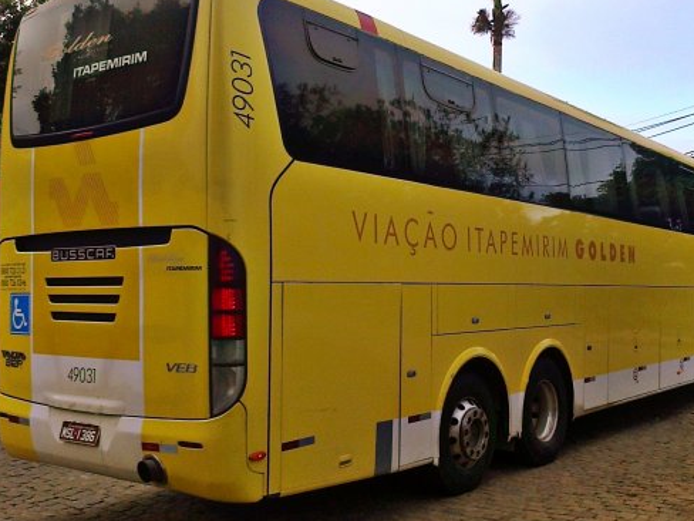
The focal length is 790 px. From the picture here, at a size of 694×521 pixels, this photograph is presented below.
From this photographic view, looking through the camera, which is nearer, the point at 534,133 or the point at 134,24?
the point at 134,24

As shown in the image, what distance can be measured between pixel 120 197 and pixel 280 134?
110 cm

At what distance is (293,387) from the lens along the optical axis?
494 centimetres

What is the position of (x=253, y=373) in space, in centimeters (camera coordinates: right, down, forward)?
(-55, 66, 469)

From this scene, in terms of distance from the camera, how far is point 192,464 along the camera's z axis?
464cm

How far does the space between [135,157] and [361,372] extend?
2.07m

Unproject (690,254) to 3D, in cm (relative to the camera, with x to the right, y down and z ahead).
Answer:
(502, -9, 1129)

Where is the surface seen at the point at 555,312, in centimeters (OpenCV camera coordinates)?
(213, 53, 797)

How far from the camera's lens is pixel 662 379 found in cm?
1026

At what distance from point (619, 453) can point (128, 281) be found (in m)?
5.79

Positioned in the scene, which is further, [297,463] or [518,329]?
[518,329]

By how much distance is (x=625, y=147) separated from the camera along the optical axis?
9778mm

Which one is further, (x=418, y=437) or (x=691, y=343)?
(x=691, y=343)

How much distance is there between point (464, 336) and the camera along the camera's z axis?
6549 mm

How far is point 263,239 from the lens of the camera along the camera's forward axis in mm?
4802

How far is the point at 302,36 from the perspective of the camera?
5345mm

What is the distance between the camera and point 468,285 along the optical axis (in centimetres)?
664

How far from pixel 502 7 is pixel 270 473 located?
22.7m

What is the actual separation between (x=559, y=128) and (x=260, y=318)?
4.95 meters

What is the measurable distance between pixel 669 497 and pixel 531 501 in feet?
3.83

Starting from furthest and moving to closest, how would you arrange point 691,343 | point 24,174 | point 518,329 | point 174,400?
point 691,343, point 518,329, point 24,174, point 174,400

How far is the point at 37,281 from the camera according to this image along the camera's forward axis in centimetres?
562

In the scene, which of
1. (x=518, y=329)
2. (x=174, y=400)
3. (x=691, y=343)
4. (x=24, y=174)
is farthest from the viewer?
(x=691, y=343)
